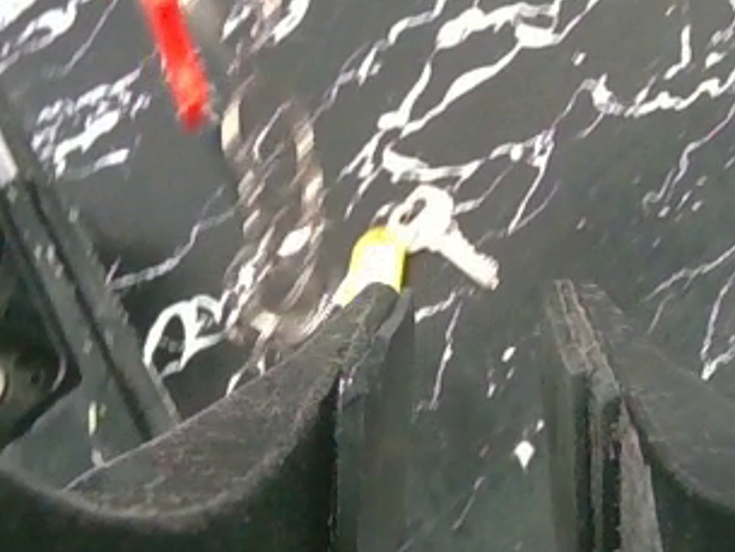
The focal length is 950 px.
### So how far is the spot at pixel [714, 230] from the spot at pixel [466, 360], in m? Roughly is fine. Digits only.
0.10

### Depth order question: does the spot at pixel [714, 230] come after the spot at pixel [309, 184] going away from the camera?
no

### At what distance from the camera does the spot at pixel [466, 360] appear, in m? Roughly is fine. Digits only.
0.33

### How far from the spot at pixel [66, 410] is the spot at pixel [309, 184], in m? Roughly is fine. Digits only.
0.13

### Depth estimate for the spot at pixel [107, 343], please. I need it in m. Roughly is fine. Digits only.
0.41

